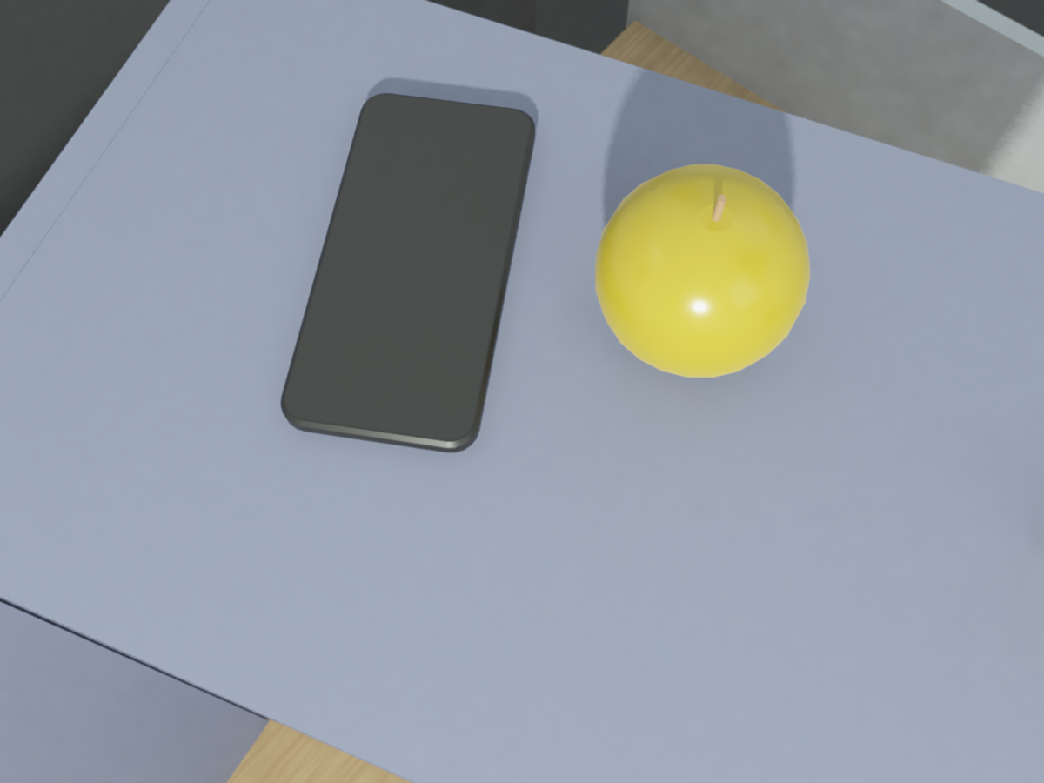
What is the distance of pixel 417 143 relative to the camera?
0.39 metres

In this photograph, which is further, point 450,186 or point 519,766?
point 450,186

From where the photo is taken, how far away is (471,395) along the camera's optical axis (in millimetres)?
345

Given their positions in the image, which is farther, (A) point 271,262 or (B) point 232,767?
(B) point 232,767

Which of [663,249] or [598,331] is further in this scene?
[598,331]

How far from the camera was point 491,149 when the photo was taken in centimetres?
38.5

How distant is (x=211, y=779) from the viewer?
848 millimetres

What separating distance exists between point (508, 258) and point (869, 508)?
5.92 inches

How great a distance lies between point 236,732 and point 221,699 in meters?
0.08

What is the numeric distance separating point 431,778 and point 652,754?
66mm

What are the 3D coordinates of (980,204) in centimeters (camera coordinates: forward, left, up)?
(38.3, -17.2, 7.0)

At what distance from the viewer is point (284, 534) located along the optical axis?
334 mm

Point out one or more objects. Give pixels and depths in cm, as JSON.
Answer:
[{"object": "phone", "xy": [412, 275], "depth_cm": 36.3}]

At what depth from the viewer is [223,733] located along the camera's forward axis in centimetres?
81.5

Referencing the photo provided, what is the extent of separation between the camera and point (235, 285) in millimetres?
372

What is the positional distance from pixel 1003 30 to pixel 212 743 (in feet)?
3.00

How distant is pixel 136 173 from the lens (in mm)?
392

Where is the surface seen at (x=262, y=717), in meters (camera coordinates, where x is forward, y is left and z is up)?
(0.894, 0.228, -0.286)
